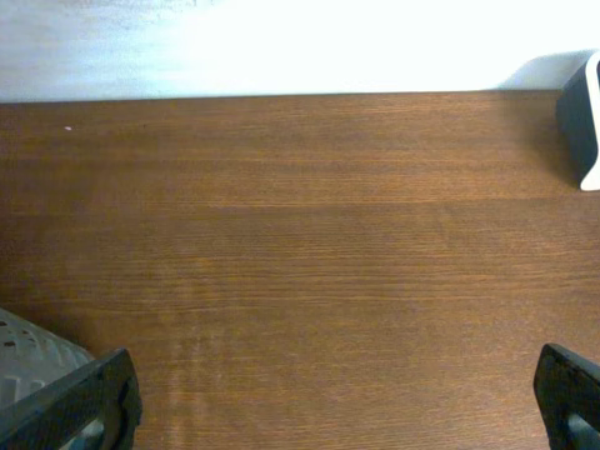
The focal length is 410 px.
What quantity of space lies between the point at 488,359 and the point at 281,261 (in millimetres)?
214

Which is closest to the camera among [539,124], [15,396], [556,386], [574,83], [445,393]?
[556,386]

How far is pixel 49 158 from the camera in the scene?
480mm

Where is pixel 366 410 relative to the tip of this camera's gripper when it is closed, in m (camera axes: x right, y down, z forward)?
(0.050, 0.127, 0.251)

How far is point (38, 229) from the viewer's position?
0.44 meters

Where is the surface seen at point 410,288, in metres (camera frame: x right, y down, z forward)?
(0.108, 0.061, 0.385)

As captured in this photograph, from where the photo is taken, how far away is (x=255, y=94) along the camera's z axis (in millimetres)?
496

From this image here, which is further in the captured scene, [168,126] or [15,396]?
[168,126]

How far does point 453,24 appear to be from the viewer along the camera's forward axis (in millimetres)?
392

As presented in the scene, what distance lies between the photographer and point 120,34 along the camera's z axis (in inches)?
16.80

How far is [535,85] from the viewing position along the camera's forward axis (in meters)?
0.46

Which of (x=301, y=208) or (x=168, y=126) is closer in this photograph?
(x=301, y=208)

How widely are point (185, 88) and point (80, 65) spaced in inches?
4.28

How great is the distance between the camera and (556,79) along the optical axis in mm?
451

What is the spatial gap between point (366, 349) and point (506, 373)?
12.7 cm

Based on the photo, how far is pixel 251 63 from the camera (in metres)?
0.45

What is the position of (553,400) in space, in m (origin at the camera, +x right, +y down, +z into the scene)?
(0.054, 0.038, 0.081)

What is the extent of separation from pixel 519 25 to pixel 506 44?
2.4cm

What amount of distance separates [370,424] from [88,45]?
0.46 meters

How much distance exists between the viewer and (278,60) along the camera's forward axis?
0.45 meters

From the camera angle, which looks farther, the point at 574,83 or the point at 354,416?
the point at 574,83

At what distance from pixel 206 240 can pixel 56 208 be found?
0.17 metres

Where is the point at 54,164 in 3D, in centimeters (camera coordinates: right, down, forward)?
(-27.1, -6.7, 47.6)

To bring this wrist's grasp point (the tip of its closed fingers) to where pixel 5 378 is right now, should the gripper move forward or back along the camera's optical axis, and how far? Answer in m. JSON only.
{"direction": "forward", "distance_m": 0.134}

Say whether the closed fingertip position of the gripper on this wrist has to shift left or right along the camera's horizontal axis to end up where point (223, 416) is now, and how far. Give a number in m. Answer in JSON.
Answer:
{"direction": "left", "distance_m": 0.074}

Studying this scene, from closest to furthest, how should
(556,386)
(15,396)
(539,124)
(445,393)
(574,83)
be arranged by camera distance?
(556,386) < (15,396) < (445,393) < (574,83) < (539,124)

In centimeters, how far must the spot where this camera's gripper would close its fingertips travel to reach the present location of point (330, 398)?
28.4
